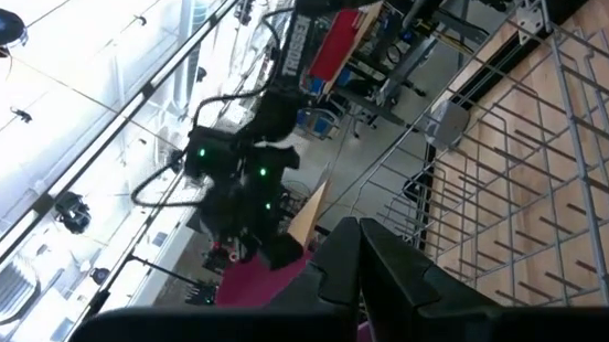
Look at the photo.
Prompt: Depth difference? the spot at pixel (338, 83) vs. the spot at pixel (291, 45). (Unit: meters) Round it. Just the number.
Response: 3.0

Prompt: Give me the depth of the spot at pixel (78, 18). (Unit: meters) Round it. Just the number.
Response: 3.3

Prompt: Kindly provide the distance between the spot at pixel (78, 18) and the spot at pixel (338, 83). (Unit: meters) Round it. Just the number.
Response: 2.4

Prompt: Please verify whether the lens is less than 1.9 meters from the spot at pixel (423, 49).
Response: No.

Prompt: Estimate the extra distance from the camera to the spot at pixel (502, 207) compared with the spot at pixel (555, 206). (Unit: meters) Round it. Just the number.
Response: 0.1

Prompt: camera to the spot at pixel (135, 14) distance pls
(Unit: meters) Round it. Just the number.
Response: 3.8

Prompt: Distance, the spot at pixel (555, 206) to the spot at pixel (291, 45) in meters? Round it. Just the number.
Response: 0.4

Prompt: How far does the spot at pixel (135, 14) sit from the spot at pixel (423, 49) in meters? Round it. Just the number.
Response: 3.0

